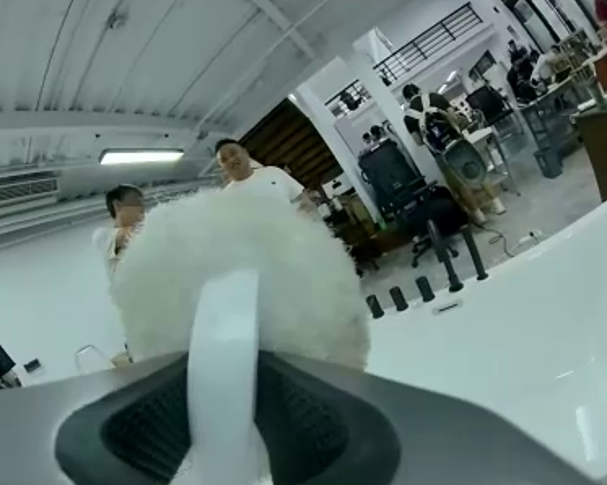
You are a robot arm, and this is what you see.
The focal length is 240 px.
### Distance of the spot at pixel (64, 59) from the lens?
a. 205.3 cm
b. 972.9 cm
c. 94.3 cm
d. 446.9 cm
c.

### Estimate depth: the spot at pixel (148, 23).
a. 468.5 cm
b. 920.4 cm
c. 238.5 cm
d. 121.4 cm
d.

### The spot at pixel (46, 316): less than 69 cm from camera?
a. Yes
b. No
b.

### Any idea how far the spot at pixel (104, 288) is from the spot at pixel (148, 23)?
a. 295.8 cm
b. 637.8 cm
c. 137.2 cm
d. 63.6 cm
a.

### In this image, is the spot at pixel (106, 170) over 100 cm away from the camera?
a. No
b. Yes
b.

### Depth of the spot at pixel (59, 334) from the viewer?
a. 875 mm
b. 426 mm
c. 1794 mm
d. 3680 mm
c.

